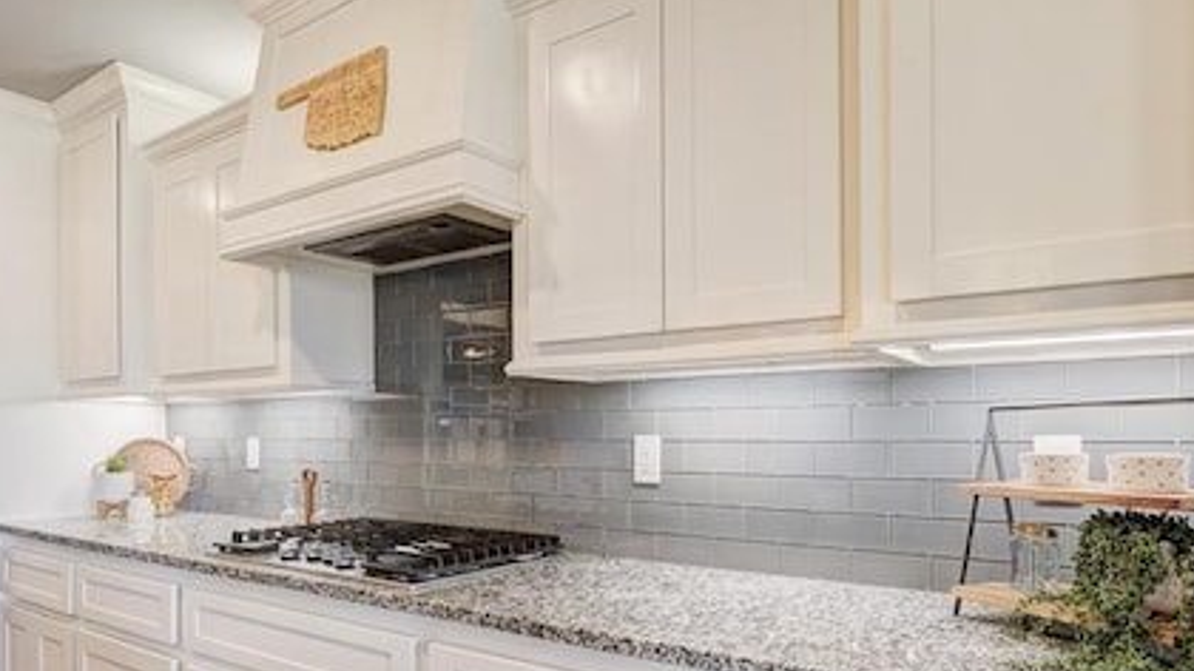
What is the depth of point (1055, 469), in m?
1.309
